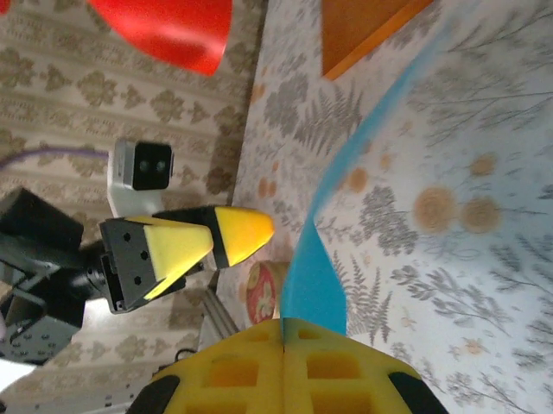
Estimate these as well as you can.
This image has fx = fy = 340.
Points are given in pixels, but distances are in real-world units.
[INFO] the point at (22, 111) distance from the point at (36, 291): 19.0 in
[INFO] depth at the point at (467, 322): 10.0 in
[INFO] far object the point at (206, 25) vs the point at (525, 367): the point at (206, 25)
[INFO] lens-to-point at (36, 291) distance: 11.5 in
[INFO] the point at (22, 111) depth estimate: 24.2 in
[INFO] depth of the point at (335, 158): 16.8 in
